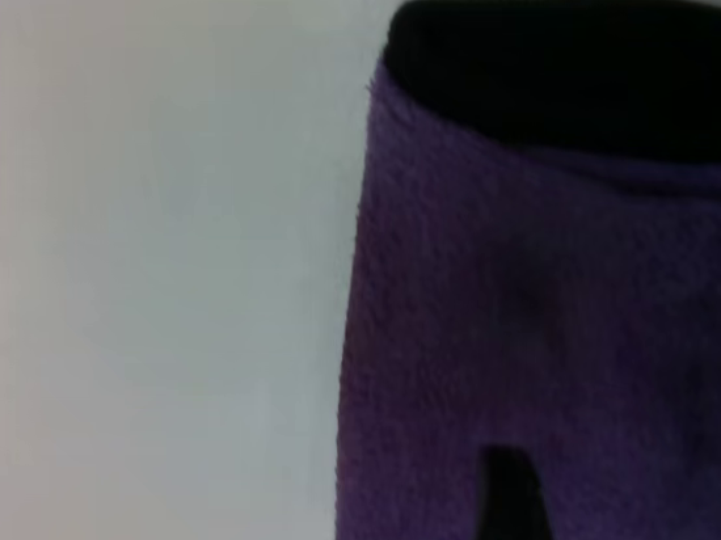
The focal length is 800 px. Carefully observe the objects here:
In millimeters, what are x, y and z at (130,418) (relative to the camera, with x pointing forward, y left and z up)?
(183, 53, -34)

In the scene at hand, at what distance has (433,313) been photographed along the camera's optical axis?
0.525 feet

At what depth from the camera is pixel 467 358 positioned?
161 millimetres

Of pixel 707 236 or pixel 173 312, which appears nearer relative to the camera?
pixel 707 236

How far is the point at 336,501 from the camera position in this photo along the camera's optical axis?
177 millimetres

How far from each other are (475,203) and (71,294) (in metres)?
0.090

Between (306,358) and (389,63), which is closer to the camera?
(389,63)

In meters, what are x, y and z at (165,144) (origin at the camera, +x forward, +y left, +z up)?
(0.164, 0.040, 0.026)

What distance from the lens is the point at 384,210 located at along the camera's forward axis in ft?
0.517

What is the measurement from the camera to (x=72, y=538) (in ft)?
0.640

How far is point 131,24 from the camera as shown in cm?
15.9

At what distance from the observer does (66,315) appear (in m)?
0.178

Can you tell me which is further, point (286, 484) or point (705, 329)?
point (286, 484)

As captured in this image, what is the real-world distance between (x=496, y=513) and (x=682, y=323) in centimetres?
7.2

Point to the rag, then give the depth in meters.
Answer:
[574, 332], 0.158 meters

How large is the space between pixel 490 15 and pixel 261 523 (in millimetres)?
122

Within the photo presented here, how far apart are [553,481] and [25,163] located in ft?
0.423

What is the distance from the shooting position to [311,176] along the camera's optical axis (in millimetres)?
161
